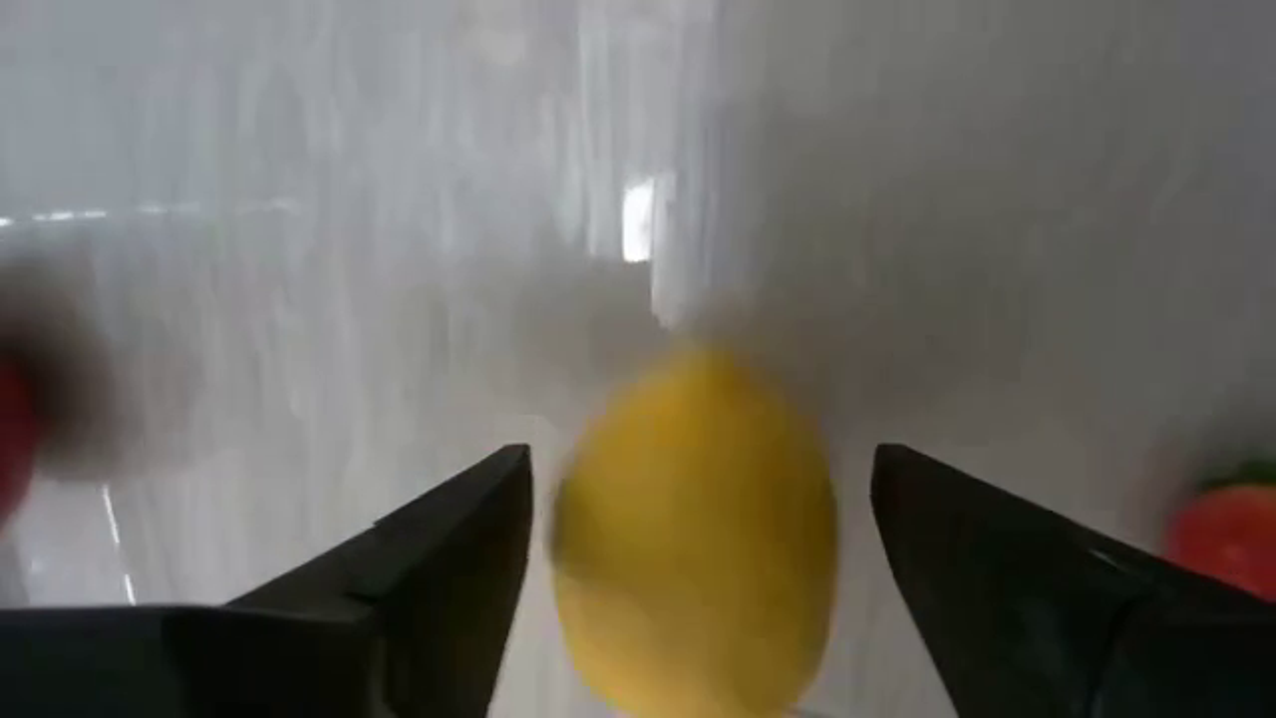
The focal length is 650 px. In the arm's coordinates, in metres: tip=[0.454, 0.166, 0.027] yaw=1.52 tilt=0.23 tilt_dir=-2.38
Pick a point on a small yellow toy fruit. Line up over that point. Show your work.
Small yellow toy fruit: pixel (692, 549)
Going straight down, the gripper lands at: (704, 477)
Gap right in the image ≈ 0.000 m
Gap up in the image ≈ -0.006 m
Image right, in the arm's axes = (cos(yaw), sin(yaw)) = (cos(1.52), sin(1.52)) = (0.051, 0.999)
Image up, in the arm's axes = (-sin(yaw), cos(yaw)) = (-0.999, 0.051)
Move = gap right × image right + gap up × image up = 0.000 × (0.051, 0.999) + (-0.006) × (-0.999, 0.051) = (0.006, 0.000) m
New position = tip + move = (0.454, 0.166) + (0.006, 0.000) = (0.460, 0.166) m
Length of the move = √(0.006² + 0.000²) = 0.006 m
Lined up before the move (within 0.02 m)? 0.006 < 0.02, so yes
